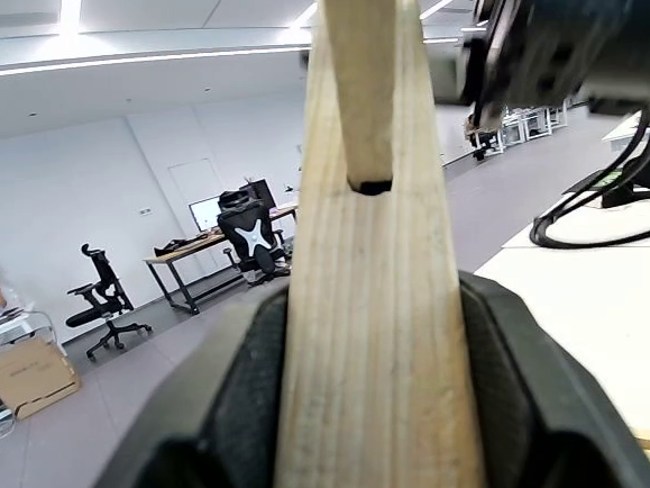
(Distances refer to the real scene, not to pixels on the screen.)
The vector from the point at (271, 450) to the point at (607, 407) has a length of 5.9cm.
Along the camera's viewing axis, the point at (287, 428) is 6.8cm out.
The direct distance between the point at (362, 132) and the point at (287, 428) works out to 6.8cm.
